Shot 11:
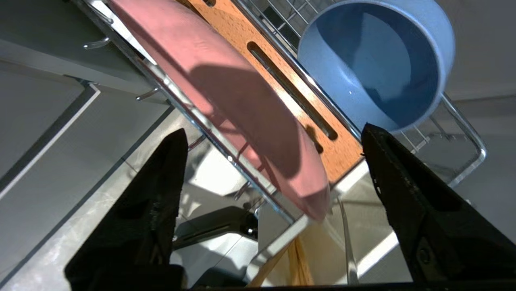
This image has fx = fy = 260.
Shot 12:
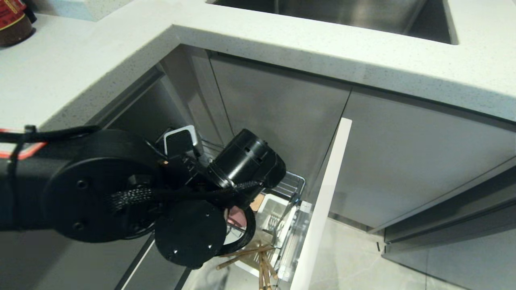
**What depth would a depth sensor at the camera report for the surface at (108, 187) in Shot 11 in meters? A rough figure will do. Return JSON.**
{"answer_m": 0.86}

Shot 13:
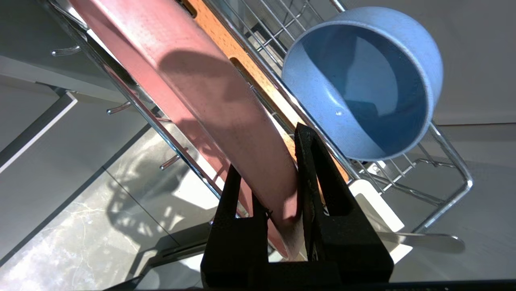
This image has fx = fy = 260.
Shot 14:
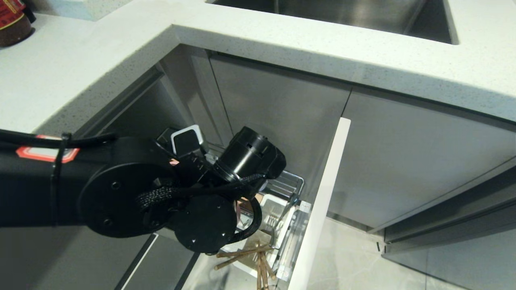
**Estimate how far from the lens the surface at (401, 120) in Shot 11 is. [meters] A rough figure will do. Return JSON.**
{"answer_m": 0.22}

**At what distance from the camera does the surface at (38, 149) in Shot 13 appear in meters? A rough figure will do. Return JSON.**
{"answer_m": 0.43}

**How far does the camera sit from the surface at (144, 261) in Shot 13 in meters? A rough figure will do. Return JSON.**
{"answer_m": 0.84}

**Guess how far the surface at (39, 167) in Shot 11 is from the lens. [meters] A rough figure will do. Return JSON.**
{"answer_m": 0.45}

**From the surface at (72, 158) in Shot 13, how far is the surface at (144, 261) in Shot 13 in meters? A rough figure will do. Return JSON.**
{"answer_m": 0.45}

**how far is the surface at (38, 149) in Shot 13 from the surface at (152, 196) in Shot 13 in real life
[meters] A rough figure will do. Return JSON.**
{"answer_m": 0.45}

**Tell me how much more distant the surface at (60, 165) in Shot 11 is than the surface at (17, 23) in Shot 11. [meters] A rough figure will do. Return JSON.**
{"answer_m": 0.25}

